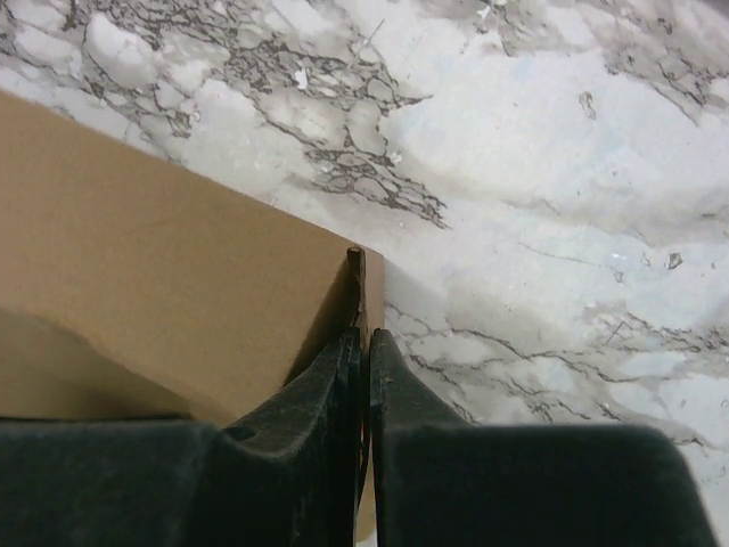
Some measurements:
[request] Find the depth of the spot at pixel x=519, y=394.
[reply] 21.9 centimeters
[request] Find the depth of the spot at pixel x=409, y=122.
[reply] 21.9 centimeters
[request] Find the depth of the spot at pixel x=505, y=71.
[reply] 21.6 centimeters
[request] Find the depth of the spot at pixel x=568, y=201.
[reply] 21.5 centimeters
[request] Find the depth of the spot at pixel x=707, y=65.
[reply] 21.0 centimeters
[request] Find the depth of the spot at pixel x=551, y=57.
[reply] 21.4 centimeters
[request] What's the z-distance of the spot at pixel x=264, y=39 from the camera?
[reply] 22.3 centimeters
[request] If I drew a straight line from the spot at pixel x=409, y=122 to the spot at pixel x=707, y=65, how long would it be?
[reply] 13.4 centimeters
